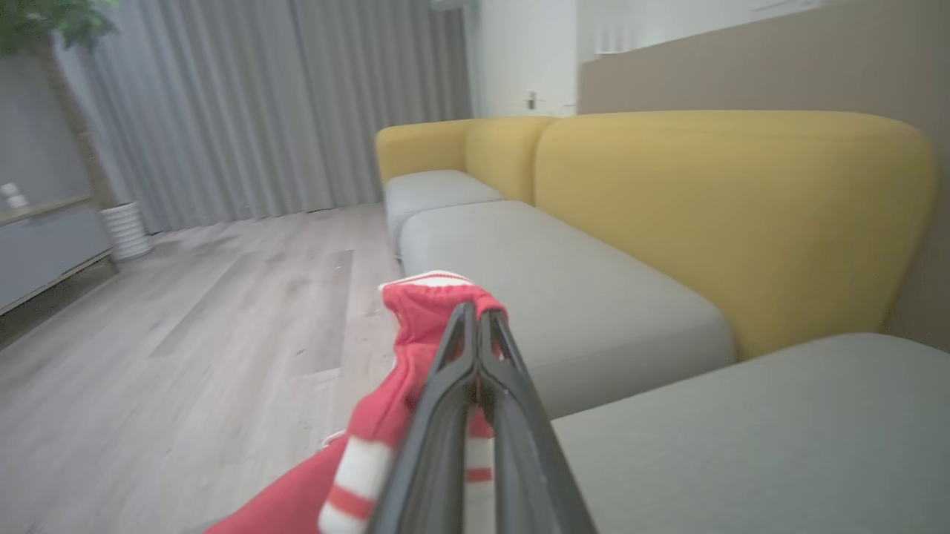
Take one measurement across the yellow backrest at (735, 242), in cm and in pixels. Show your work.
Real span ≈ 47.2 cm
Endpoints: (735, 111), (735, 334)
Span in the image = 334 - 111 = 223 px
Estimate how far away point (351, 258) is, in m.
2.13
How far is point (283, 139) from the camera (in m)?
3.21
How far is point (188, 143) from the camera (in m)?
3.03
